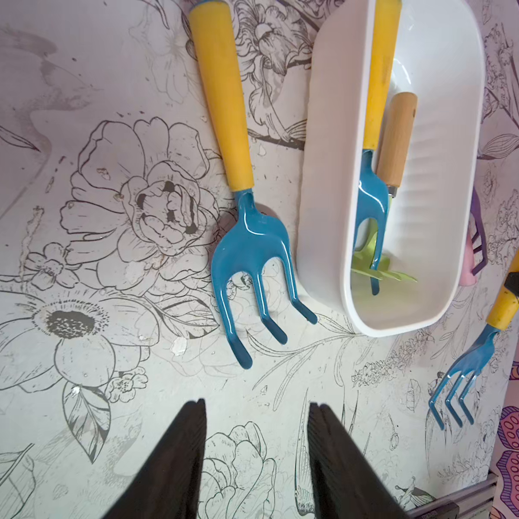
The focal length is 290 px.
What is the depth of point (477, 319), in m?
0.464
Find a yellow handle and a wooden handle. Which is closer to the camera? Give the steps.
Yellow handle: at (210, 20), depth ≈ 16.7 cm
Wooden handle: at (400, 116), depth ≈ 26.9 cm
Compare the depths: 16.7 < 26.9
Closer: yellow handle
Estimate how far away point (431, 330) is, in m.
0.387
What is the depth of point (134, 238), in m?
0.177
